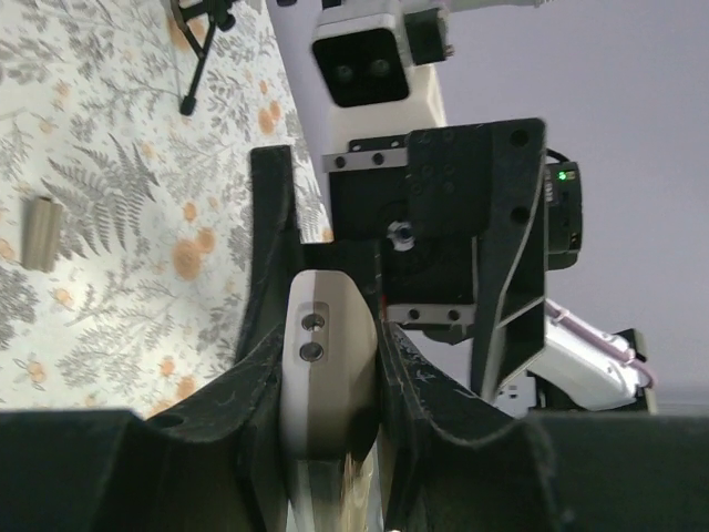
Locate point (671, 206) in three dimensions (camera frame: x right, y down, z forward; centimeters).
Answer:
(47.6, -8.9, 71.4)

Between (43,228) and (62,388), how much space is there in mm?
130

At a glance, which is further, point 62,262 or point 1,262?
point 62,262

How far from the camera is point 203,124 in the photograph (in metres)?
0.579

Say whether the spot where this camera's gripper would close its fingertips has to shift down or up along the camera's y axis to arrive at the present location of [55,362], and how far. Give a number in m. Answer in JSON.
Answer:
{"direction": "down", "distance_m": 0.058}

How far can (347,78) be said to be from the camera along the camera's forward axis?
227 millimetres

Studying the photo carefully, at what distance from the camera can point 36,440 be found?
0.106 ft

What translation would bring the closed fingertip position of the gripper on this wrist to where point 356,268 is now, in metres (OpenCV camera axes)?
(0.005, -0.019, 0.090)

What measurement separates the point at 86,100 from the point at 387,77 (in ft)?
1.104

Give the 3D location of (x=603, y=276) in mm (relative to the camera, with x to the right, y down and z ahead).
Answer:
(412, 18, 790)

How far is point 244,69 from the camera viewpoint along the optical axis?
2.212 feet

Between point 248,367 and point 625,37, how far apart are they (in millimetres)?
745

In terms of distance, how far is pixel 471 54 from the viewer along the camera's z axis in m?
0.712

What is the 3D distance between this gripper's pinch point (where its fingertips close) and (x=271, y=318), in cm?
6.2

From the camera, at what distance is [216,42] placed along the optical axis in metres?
0.619

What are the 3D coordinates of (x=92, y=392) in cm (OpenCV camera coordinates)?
(-22.6, 10.9, 40.4)

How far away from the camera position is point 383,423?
111mm

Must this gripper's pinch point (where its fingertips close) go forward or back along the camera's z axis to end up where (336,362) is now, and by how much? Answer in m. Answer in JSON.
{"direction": "back", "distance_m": 0.048}

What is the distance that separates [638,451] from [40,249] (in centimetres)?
43.4

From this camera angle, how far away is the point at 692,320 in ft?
2.549

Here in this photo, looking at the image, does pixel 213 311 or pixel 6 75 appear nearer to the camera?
pixel 6 75

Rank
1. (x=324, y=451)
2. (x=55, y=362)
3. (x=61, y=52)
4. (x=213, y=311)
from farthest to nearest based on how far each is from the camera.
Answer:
(x=213, y=311) > (x=61, y=52) > (x=55, y=362) > (x=324, y=451)

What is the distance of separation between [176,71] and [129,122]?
0.363 feet

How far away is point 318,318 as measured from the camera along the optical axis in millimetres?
109

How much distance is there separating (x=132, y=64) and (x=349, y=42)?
0.369 metres

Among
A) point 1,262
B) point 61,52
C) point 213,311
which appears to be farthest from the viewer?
point 213,311

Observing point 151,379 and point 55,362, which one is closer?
point 55,362
